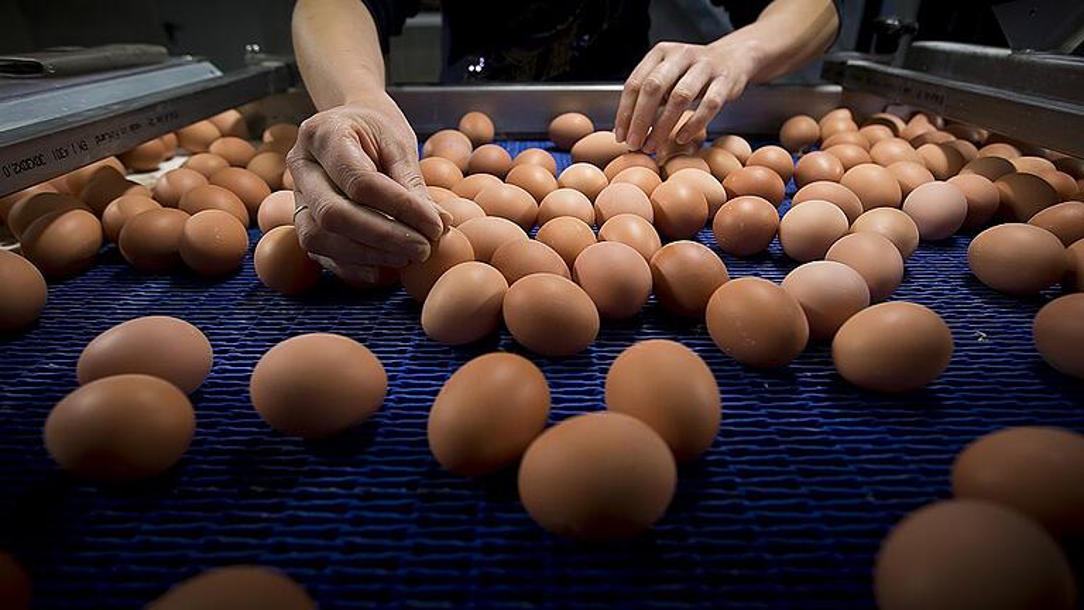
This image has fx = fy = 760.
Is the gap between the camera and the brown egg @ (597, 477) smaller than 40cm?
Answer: Yes
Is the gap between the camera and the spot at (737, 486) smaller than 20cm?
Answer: No
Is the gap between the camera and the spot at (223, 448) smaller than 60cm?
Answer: Yes
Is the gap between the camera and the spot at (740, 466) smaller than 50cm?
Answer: Yes
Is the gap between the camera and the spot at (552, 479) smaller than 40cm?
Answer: Yes
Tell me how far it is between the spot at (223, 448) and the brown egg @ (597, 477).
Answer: Just about 16.3cm.
